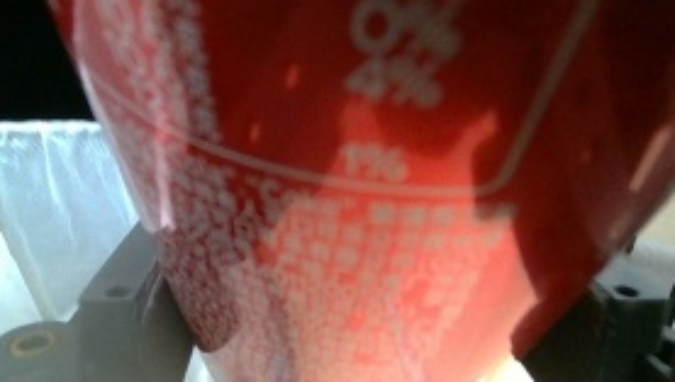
| viewer distance to the can at 369,159 | 4.2 centimetres. |
| depth to point 127,288 | 7.1 centimetres. |
| point 566,373/point 420,91 farther from lens | Point 566,373. |
| deeper object, point 45,125 vs point 42,42 | Point 42,42. |
| true distance point 45,125 to the can at 369,159 | 29.8 centimetres. |
